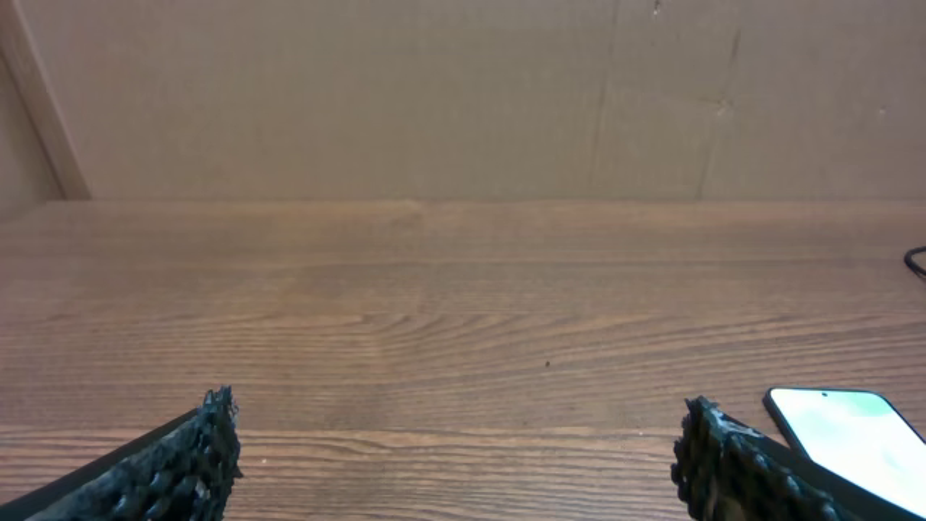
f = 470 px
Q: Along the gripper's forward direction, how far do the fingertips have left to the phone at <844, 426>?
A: 14.5 centimeters.
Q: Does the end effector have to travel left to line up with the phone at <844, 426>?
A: No.
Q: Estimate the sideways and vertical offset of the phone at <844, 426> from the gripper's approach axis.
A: Right by 23.7 centimeters, down by 14.7 centimeters.
